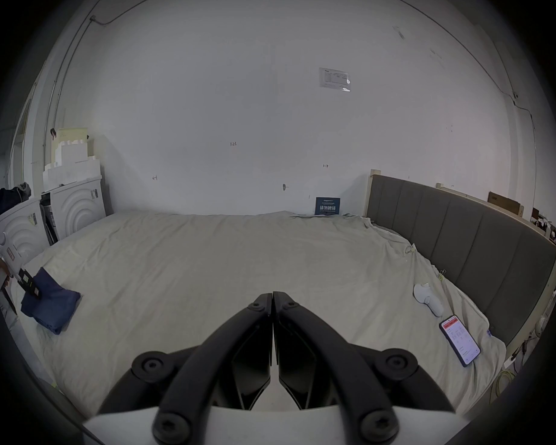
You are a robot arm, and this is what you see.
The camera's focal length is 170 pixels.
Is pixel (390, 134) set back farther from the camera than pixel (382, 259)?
yes
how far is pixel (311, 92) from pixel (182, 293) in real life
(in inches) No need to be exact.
approximately 49 inches
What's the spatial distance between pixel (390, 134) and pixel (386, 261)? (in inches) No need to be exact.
approximately 39 inches
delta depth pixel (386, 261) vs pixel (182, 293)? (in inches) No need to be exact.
approximately 6 inches
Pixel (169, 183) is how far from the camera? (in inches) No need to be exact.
approximately 42 inches
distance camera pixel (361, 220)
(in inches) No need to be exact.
approximately 39 inches
